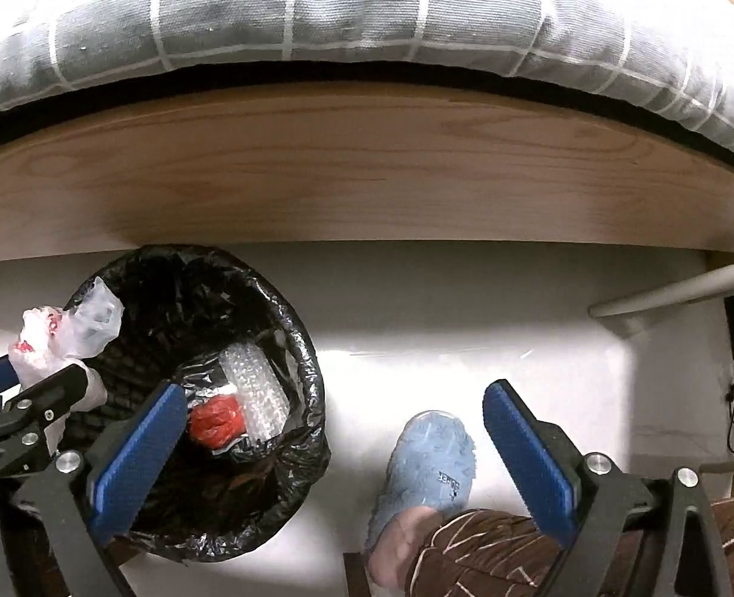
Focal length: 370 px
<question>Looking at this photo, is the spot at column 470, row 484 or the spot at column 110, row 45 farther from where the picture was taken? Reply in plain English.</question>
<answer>The spot at column 470, row 484 is the farther one.</answer>
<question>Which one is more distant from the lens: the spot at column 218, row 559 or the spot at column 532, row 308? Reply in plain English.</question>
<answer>The farther one is the spot at column 532, row 308.</answer>
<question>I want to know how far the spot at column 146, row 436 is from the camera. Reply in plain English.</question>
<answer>Around 7.9cm.</answer>
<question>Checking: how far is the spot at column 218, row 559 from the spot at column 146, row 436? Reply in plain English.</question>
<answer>About 23.6cm apart.</answer>
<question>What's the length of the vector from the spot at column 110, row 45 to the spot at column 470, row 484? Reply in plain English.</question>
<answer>About 58.0cm.</answer>
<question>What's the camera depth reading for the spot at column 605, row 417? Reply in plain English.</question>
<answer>It's roughly 55.0cm from the lens.</answer>
